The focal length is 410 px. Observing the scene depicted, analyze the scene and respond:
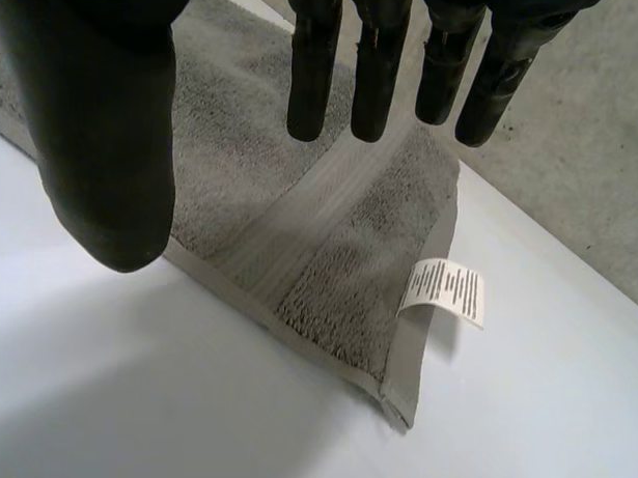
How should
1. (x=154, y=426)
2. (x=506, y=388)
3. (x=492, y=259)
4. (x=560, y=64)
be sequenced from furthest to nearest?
1. (x=560, y=64)
2. (x=492, y=259)
3. (x=506, y=388)
4. (x=154, y=426)

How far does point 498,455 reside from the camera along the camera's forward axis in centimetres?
25.6

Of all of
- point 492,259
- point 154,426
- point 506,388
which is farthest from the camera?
point 492,259

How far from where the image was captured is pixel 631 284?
0.543 m

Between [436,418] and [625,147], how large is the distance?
475 millimetres

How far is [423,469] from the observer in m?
0.224

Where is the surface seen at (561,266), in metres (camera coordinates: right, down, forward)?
(0.297, 0.034, 0.501)

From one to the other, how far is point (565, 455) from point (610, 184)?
0.397 m

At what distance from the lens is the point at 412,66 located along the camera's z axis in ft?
2.131

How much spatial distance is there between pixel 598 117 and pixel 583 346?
0.318 m

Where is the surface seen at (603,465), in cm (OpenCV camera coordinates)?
(20.3, 16.1, 29.5)

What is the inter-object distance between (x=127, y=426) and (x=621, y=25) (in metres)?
0.654

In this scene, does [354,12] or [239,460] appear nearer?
[239,460]

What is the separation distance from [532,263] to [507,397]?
0.215 meters

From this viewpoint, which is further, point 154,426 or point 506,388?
point 506,388

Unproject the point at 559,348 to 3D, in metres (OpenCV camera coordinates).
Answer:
(0.211, 0.097, 0.361)

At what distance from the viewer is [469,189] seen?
54.0 cm

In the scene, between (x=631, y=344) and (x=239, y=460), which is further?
(x=631, y=344)

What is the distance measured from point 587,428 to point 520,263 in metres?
0.175

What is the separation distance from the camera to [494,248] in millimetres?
434

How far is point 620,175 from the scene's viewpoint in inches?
20.76

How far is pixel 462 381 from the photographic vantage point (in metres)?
0.279

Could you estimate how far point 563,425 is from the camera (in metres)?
0.302
